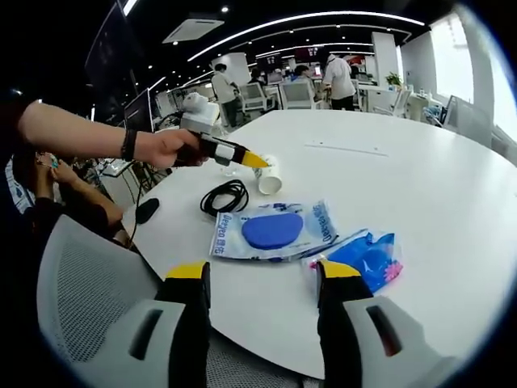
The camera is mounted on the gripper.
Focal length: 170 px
Operator: Out of the blue disc and the cup, which is closer in? Reply in plain English.
Robot: Out of the blue disc and the cup, closest to the camera is the blue disc.
Operator: how big is the blue disc lengthwise
In m, please. Reply in plain English.
Robot: In the real world, the longest dimension of the blue disc is about 0.102 m.
